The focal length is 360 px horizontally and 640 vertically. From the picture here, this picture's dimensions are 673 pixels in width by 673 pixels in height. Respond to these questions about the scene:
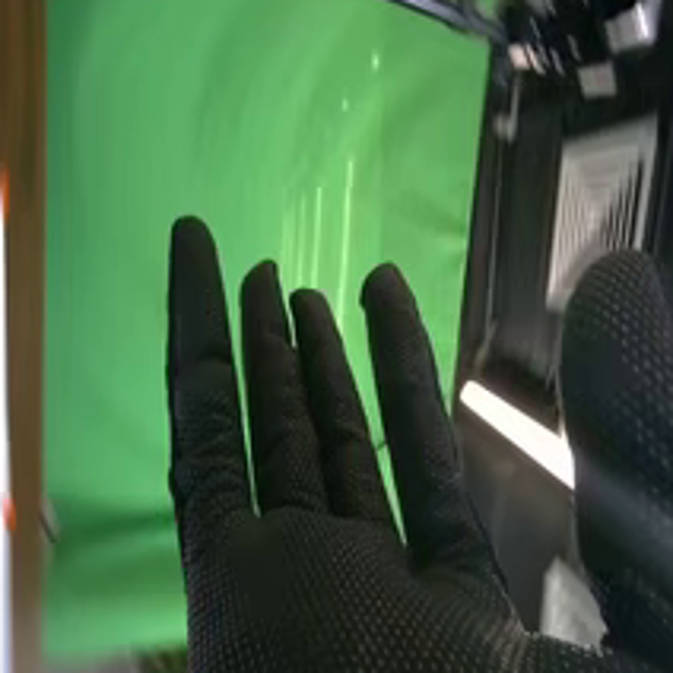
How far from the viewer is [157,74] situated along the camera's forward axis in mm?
1059

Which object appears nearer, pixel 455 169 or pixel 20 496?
pixel 20 496

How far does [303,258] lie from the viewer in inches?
49.46

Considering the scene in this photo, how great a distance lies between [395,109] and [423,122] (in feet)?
0.392

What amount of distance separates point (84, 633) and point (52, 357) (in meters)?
0.521

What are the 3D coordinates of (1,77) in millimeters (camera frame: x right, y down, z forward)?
(-265, -115, 283)

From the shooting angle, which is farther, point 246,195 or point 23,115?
point 246,195

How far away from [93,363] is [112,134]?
0.400 m

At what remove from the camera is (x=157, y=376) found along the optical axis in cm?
118.1

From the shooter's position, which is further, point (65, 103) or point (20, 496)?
point (65, 103)

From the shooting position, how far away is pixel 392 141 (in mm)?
1293

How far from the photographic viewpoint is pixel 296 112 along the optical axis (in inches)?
47.09

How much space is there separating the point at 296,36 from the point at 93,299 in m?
0.788

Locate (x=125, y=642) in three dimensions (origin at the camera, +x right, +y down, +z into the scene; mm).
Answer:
(-708, 578, 1191)

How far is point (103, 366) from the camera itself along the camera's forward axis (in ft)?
3.677

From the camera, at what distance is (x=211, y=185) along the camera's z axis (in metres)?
1.150

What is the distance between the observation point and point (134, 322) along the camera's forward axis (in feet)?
3.734

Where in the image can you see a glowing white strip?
(519, 433)
